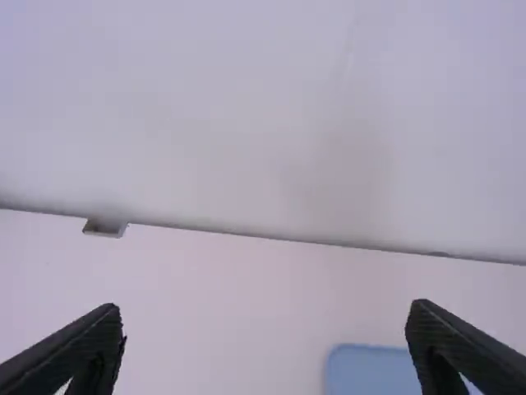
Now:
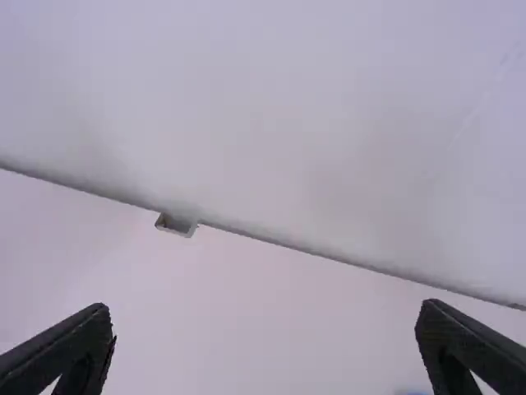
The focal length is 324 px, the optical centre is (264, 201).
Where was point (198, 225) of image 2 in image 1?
[128, 225]
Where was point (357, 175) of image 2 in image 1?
[270, 147]
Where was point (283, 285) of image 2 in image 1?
[221, 269]
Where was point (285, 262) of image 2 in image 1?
[222, 247]
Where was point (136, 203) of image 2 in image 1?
[64, 213]
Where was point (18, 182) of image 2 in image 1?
out of view
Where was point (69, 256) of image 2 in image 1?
out of view
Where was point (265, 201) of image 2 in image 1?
[190, 189]
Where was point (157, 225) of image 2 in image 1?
[85, 230]
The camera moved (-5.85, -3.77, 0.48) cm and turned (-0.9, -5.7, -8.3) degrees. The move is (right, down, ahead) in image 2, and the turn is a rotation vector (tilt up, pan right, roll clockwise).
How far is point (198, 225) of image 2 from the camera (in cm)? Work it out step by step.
Match in image 1: (128, 225)
Lens distortion: small
Without the rotation = (128, 225) rotated by (0.9, 5.7, 8.3) degrees = (163, 202)
Disparity in x = 163 − 198 = -35 px
Pixels from centre = 163 − 264 = -101 px
Depth = (focal length × move right − pixels from centre × move ahead) ÷ disparity = (324 × (-5.85) − (-101) × 0.48) ÷ (-35) = (-1895.4 − (-48.48)) ÷ (-35) = -1846.92 ÷ (-35) = 52.8 cm
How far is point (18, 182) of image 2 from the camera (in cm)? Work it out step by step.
Match in image 1: out of view, so can't triangulate
Depth ≈ 55.0 cm
